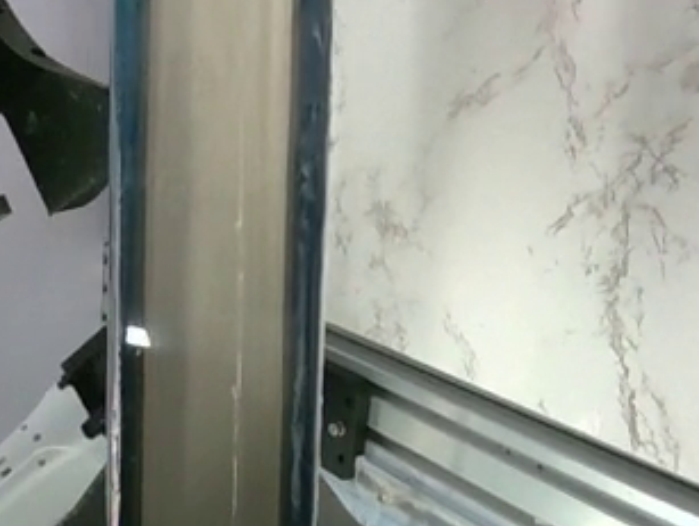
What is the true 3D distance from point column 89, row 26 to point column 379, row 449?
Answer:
500 mm
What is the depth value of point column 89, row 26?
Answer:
824 mm
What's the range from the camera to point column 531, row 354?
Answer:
472 mm
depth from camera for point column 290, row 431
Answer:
81 mm
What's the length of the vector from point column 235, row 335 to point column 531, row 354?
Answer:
408 mm
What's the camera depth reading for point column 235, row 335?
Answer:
79 mm
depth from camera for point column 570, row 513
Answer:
454 mm
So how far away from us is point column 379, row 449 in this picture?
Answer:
566 mm
